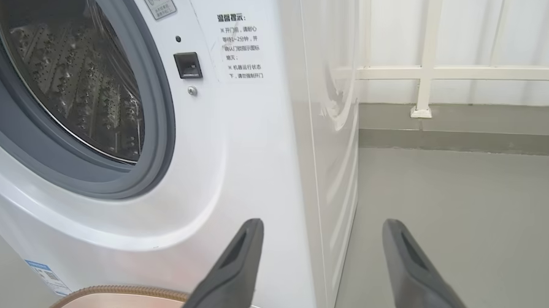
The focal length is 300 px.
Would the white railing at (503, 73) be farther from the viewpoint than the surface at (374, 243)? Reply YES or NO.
YES.
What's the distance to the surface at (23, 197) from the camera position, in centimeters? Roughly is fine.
45cm, roughly.
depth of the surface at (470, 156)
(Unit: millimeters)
Maybe 830mm.
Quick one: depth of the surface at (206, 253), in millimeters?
The surface at (206, 253) sits about 364mm away.
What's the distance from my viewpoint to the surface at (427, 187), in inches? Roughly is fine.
I'd estimate 29in.
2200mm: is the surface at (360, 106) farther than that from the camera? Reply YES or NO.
NO.
